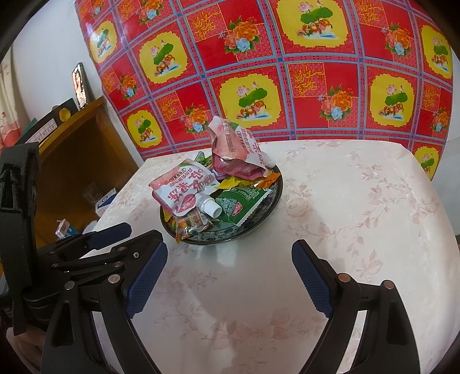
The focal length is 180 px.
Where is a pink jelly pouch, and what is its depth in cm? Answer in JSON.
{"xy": [237, 155], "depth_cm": 16.8}
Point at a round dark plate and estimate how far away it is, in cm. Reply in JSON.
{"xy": [222, 231], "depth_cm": 20.0}
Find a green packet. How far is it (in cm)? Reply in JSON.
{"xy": [238, 203], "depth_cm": 17.6}
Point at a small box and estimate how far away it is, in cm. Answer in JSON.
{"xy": [103, 204], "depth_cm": 55.0}
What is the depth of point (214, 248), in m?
0.195
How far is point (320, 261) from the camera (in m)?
0.079
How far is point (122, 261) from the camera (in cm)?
10.0
